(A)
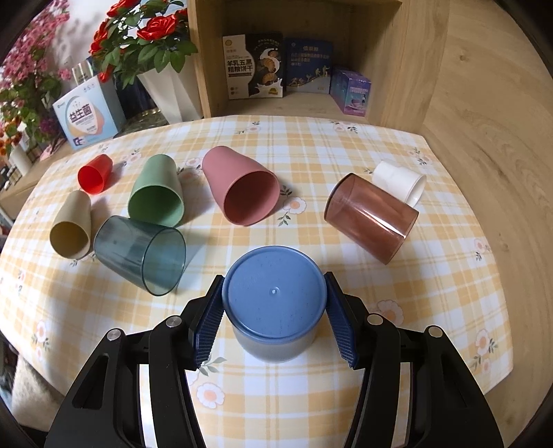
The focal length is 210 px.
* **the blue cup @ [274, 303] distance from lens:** 98 millimetres
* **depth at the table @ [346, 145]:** 368 millimetres
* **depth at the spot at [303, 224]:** 256 millimetres
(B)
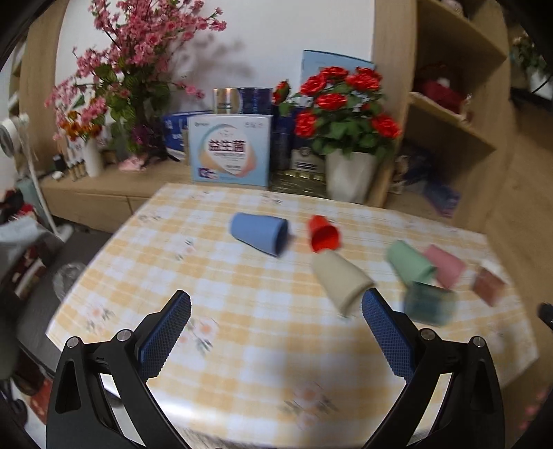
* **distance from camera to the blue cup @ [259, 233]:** 381 millimetres
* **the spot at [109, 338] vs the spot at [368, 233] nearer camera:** the spot at [109, 338]
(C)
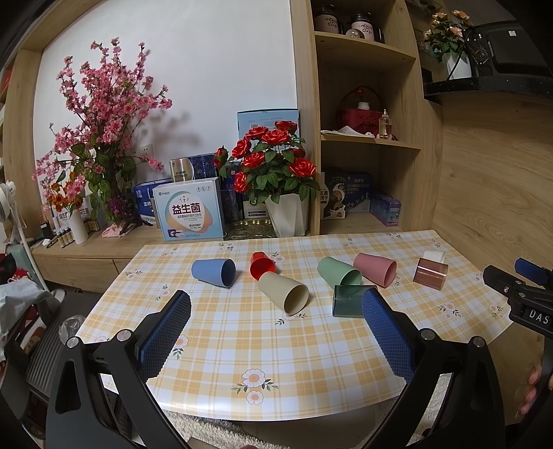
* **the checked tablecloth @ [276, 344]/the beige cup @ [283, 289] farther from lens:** the beige cup
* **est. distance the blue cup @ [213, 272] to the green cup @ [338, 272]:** 291 millimetres
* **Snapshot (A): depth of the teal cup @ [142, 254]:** 155 millimetres
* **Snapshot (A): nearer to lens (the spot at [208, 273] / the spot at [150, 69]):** the spot at [208, 273]
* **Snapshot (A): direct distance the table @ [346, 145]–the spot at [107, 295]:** 452 millimetres
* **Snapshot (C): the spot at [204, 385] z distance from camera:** 272 millimetres
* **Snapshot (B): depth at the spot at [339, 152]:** 530 millimetres
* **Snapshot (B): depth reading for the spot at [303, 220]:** 516 millimetres
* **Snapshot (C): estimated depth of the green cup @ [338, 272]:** 459 millimetres
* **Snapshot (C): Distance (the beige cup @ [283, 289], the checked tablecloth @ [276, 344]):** 113 millimetres
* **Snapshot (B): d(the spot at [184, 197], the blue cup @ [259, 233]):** 317 millimetres
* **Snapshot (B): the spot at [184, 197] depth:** 570 millimetres
